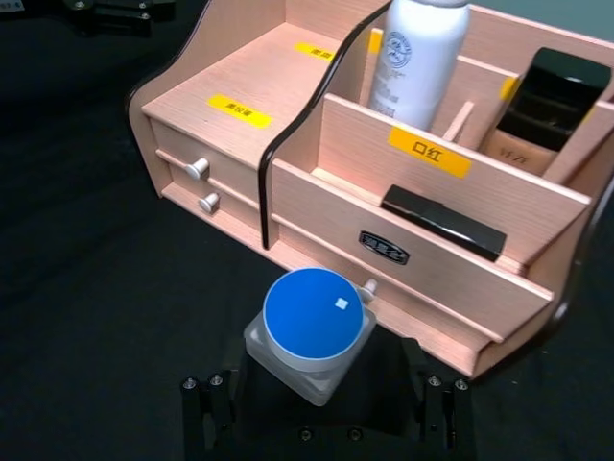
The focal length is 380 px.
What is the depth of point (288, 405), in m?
0.221
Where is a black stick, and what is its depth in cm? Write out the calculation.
Pixel: (441, 222)
Endpoints: (386, 194), (502, 249)
Size in the image = √((502 − 386)² + (249 − 194)²) = 128 px
Actual size ≈ 7.6 cm
Distance from the camera = focal length × actual size ÷ size in the image = 380 × 7.6 ÷ 128 = 22.6 cm
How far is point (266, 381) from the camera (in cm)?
22.8
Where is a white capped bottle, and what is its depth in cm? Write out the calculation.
Pixel: (417, 57)
Endpoints: (380, 51), (453, 67)
Size in the image = √((453 − 380)² + (67 − 51)²) = 75 px
Actual size ≈ 4.2 cm
Distance from the camera = focal length × actual size ÷ size in the image = 380 × 4.2 ÷ 75 = 21.3 cm
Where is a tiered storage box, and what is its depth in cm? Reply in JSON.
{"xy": [269, 77], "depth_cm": 28.7}
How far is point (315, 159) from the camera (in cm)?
27.4
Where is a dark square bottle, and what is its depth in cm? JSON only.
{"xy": [553, 95], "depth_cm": 19.3}
